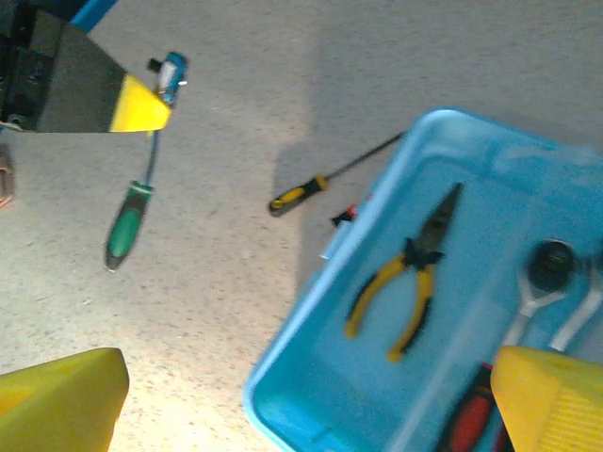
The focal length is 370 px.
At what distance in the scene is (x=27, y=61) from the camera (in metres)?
0.182

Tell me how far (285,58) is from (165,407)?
39.1 cm

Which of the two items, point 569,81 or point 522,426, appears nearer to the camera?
point 522,426

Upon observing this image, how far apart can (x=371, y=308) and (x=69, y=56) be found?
0.264 m

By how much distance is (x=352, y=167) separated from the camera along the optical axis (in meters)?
0.362

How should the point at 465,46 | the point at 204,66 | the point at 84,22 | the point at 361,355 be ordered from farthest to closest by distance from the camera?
the point at 84,22 > the point at 204,66 > the point at 465,46 > the point at 361,355

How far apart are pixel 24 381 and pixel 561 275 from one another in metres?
0.238

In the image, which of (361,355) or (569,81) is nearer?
(361,355)

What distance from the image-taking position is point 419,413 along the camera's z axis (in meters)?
0.192

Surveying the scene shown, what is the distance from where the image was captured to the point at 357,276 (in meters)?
0.317

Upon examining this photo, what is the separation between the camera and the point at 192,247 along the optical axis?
0.381m

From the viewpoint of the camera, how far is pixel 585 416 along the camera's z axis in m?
0.064

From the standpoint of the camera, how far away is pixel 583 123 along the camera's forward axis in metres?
0.317

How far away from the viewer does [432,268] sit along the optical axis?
11.83 inches

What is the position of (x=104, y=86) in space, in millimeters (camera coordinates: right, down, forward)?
(-110, -79, 202)

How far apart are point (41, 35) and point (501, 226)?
331 millimetres

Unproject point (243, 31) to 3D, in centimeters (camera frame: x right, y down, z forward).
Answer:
(-7.6, -25.4, 47.0)
